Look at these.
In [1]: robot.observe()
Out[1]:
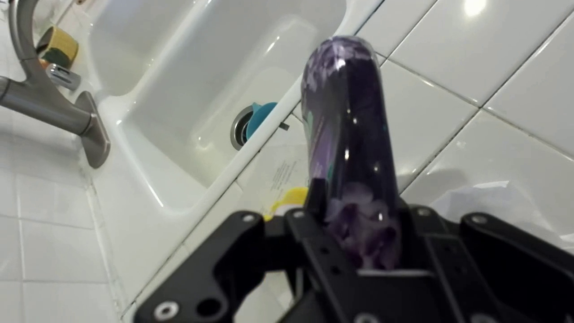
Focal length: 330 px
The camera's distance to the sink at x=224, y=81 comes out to 78.7cm.
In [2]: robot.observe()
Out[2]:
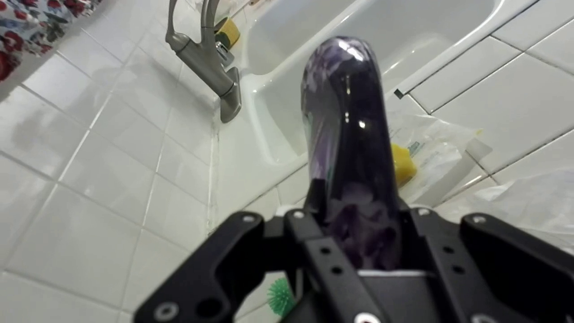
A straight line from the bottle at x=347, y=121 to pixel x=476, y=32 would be 37.0cm long.
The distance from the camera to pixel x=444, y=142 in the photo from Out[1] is 29.5cm.
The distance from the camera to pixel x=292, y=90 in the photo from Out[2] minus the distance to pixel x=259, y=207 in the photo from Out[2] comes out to 32.6cm.
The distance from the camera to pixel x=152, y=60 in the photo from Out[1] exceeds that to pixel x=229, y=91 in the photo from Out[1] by 22.4cm.
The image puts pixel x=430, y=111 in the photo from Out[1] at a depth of 31.0cm.
